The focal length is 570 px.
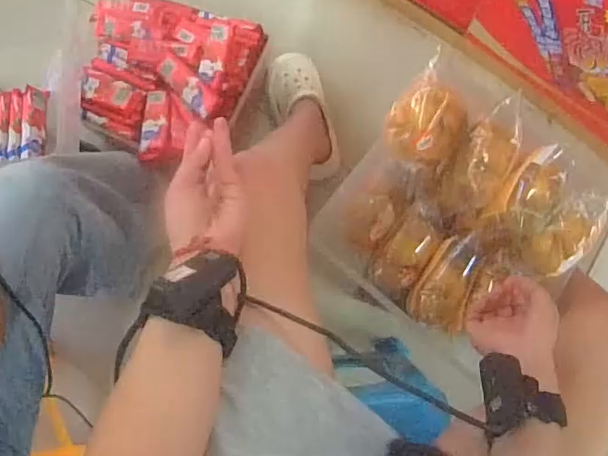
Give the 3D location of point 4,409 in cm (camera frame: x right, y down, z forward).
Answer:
(-33.4, 22.1, 57.2)

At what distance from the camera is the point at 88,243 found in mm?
651

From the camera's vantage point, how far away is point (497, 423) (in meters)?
0.413

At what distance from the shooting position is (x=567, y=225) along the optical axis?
2.033 ft

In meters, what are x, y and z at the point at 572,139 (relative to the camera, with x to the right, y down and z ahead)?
(0.587, -0.171, 1.123)

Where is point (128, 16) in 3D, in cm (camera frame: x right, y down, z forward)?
(-31.1, -38.5, 94.9)

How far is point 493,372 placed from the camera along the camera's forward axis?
45.6 centimetres

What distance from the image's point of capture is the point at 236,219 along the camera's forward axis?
0.515 metres

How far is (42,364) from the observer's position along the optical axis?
23.76 inches

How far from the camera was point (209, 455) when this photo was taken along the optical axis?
41.1 cm

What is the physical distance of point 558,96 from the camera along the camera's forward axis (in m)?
1.048

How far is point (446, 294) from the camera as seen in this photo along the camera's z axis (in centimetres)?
69.6
